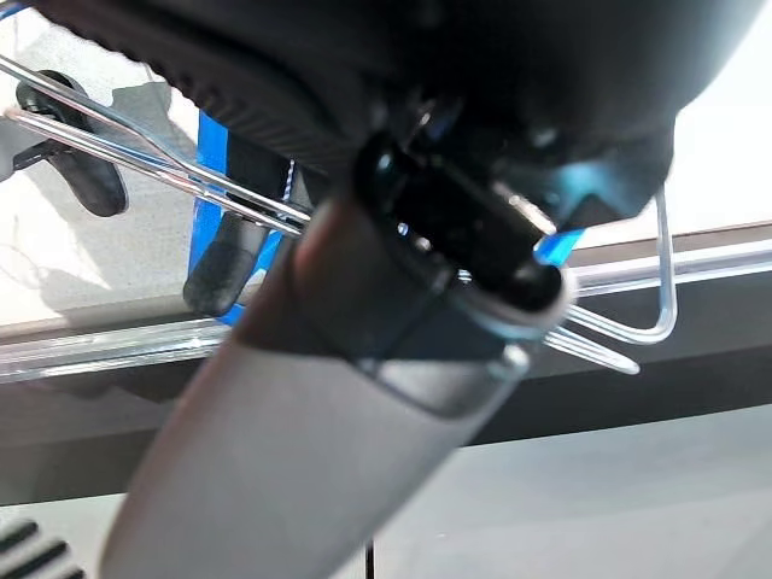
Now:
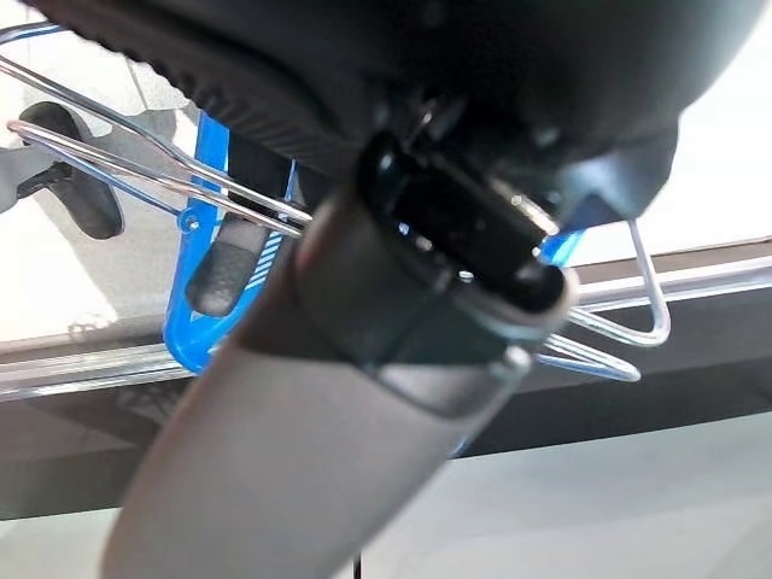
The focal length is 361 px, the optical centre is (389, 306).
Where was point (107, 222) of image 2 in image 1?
[110, 198]
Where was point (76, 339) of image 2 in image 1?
[84, 321]
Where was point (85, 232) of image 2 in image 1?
[86, 208]
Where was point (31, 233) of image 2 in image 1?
[34, 210]
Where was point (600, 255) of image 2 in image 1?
[624, 233]
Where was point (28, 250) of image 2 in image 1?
[30, 228]
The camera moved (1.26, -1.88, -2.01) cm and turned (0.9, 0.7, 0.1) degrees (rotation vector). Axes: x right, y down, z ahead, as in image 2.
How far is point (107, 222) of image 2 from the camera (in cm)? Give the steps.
In image 1: (110, 198)
Lens distortion: small
Without the rotation = (110, 198) rotated by (-0.9, -0.7, -0.1) degrees = (104, 204)
Shift in y = 204 - 222 = -18 px
Pixels from centre = 204 - 306 = -102 px
Depth = (focal length * move down - pixels from centre * move ahead) / shift = (361 * (-1.88) - (-102) * (-2.01)) / (-18) = (-678.68 - 205.02) / (-18) = -883.7 / (-18) = 49.1 cm
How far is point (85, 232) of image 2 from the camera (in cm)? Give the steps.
In image 1: (86, 208)
Lens distortion: small
Without the rotation = (86, 208) rotated by (-0.9, -0.7, -0.1) degrees = (80, 214)
Shift in y = 214 - 232 = -18 px
Pixels from centre = 214 - 306 = -92 px
Depth = (focal length * move down - pixels from centre * move ahead) / shift = (361 * (-1.88) - (-92) * (-2.01)) / (-18) = (-678.68 - 184.92) / (-18) = -863.6 / (-18) = 48.0 cm
